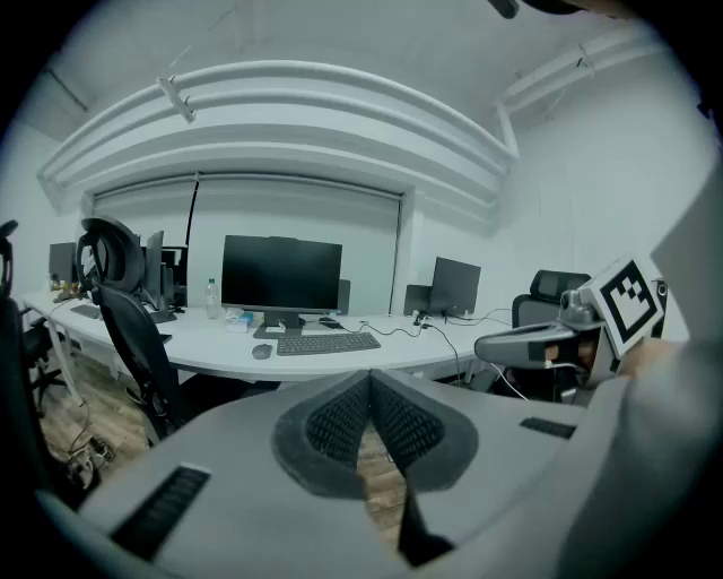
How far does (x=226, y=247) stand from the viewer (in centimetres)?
62.6

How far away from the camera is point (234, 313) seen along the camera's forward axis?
0.677 metres

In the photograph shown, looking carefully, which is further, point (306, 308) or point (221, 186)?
point (221, 186)

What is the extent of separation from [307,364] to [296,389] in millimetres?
519

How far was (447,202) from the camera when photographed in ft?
4.328

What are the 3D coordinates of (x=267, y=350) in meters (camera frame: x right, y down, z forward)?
(-0.343, 0.220, 0.537)

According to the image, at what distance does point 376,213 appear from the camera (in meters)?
1.356

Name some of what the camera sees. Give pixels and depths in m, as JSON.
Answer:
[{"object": "mouse", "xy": [261, 353], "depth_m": 0.510}]

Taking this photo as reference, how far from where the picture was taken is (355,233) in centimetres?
133.1

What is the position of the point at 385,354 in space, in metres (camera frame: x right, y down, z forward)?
(0.088, 0.270, 0.661)

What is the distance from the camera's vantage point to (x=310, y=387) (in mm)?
80

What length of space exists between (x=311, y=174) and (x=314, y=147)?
0.678ft

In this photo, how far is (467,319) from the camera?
50.72 inches

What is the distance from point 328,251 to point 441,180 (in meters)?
1.283

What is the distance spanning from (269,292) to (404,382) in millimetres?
754

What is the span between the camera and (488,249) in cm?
150.8

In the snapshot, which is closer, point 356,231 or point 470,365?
point 356,231
